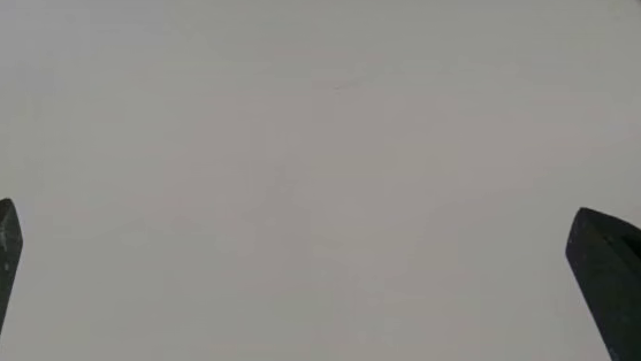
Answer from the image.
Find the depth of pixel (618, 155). around 27.7 cm
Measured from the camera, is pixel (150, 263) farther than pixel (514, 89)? no
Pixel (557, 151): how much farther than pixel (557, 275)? around 4.6 cm
